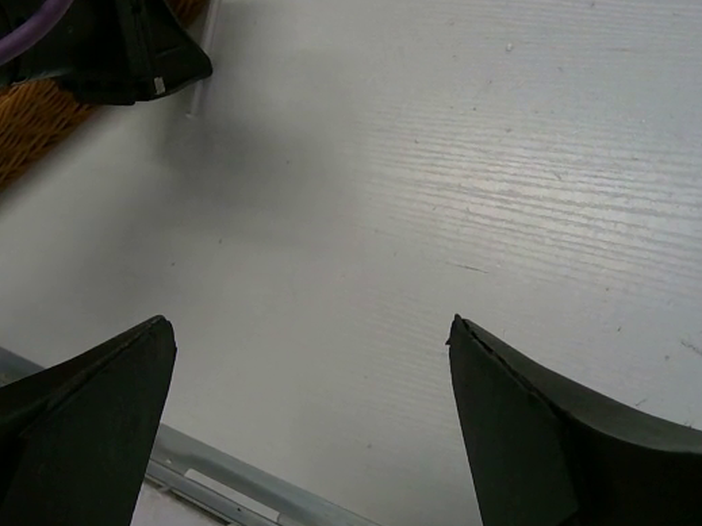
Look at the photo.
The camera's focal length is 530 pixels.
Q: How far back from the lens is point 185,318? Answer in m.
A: 0.367 m
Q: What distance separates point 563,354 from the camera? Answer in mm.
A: 277 mm
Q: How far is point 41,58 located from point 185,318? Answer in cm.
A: 18.4 cm
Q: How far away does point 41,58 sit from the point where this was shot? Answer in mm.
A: 249 mm
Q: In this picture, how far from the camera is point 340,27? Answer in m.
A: 0.351 m
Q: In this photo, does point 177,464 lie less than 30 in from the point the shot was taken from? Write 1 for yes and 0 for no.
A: 1
